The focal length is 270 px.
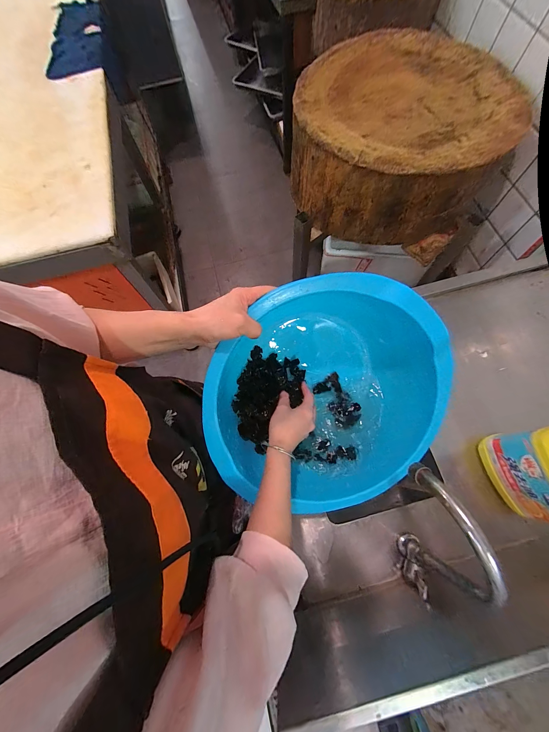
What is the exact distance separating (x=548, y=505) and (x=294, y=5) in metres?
2.29

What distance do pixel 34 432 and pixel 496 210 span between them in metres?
1.62

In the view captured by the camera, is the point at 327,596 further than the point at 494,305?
No

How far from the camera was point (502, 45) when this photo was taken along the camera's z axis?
3.255 ft

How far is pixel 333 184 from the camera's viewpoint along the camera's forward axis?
3.054 ft

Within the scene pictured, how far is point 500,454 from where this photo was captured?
1.602 ft

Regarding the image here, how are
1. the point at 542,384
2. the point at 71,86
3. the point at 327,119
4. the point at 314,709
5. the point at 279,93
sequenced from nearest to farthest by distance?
the point at 314,709
the point at 542,384
the point at 327,119
the point at 71,86
the point at 279,93

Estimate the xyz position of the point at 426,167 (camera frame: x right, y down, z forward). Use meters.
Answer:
(0.464, -0.609, 0.819)

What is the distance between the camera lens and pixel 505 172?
104.1 cm

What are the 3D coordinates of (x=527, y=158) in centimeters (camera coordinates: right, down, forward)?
(92.8, -76.0, 98.2)

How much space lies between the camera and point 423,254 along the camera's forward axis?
3.677 ft

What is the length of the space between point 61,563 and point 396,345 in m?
0.50

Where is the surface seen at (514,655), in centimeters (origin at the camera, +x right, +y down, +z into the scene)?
(26.4, 31.9, 29.4)

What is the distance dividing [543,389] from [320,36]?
5.695 feet

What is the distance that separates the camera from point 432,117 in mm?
913

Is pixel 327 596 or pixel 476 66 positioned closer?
pixel 327 596

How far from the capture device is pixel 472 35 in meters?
1.08

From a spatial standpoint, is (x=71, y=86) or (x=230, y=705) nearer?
(x=230, y=705)

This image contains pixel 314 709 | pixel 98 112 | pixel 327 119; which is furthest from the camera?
pixel 98 112

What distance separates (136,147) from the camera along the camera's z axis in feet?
4.38

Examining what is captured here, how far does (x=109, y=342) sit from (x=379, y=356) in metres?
0.46

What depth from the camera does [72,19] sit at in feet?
3.95

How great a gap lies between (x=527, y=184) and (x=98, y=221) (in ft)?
5.05
